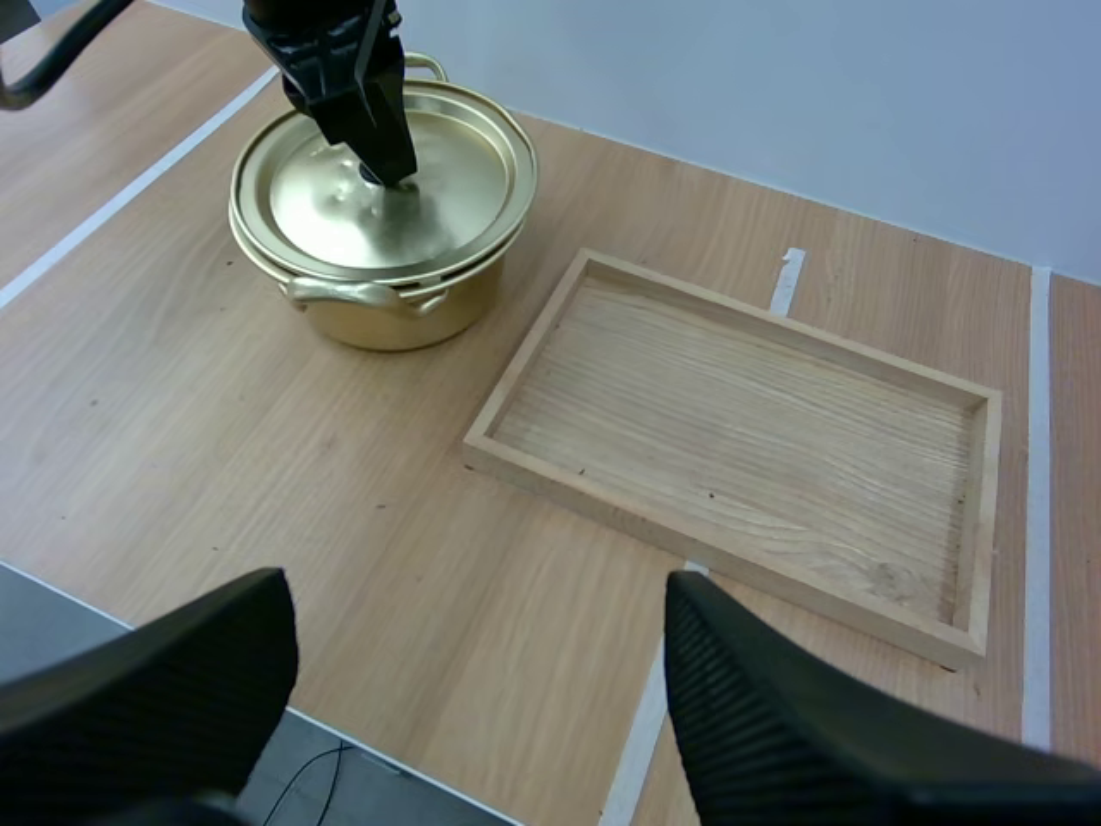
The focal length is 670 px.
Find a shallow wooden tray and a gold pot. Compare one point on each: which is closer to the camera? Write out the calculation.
Shallow wooden tray: pixel (749, 439), depth ≈ 36.7 cm
Gold pot: pixel (387, 298), depth ≈ 31.2 cm
Comparison: 31.2 < 36.7
Closer to the camera: gold pot
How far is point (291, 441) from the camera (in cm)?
36.3
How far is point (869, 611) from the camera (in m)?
0.303
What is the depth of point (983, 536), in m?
0.325
